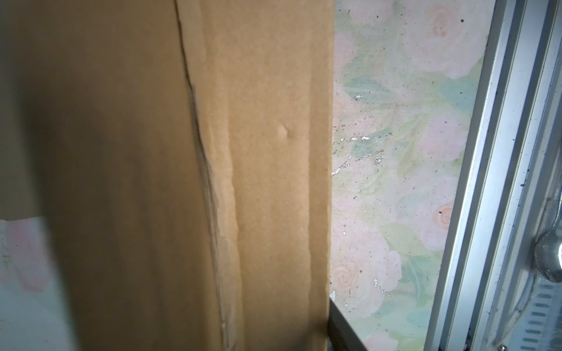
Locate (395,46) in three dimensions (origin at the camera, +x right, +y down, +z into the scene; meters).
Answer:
(0.126, -0.140, 0.202)

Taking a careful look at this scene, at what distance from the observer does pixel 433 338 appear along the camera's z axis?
0.25m

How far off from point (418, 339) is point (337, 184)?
216mm

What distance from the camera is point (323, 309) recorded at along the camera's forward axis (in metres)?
0.07

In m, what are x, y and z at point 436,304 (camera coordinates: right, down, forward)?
(0.202, 0.129, 0.241)

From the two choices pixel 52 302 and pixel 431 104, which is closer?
pixel 431 104

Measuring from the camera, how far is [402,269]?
23.7 cm

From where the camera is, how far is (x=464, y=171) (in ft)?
0.71

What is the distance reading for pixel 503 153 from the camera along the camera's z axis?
0.21m

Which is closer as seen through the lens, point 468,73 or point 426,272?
point 468,73

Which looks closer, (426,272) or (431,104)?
(431,104)

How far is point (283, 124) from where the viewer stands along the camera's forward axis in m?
0.06

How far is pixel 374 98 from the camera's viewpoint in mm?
210

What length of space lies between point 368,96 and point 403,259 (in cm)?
18.0

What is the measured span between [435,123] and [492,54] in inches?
3.02

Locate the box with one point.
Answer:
(267, 182)

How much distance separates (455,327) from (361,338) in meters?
0.12

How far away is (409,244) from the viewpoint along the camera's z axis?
0.23m
